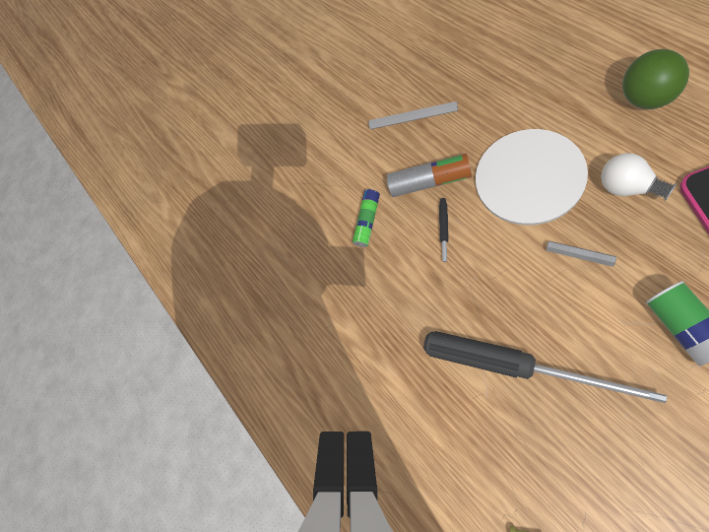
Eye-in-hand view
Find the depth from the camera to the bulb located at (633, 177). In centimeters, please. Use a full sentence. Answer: The camera's distance to the bulb located at (633, 177) comes out to 32.6 centimeters.
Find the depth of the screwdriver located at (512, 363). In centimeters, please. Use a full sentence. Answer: The depth at the screwdriver located at (512, 363) is 32.2 centimeters.
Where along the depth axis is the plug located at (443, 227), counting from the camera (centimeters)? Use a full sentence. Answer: The camera is separated from the plug located at (443, 227) by 38.1 centimeters.
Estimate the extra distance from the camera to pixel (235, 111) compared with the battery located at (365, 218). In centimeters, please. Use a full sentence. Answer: Seen from the camera, pixel (235, 111) lies further off than the battery located at (365, 218) by about 10.6 centimeters.
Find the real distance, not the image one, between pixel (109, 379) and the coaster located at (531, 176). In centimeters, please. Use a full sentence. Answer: Measured point to point, pixel (109, 379) and the coaster located at (531, 176) are 153.3 centimeters apart.
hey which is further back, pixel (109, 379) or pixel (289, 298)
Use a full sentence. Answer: Comparing pixel (109, 379) with pixel (289, 298), the object at greater depth is pixel (109, 379).
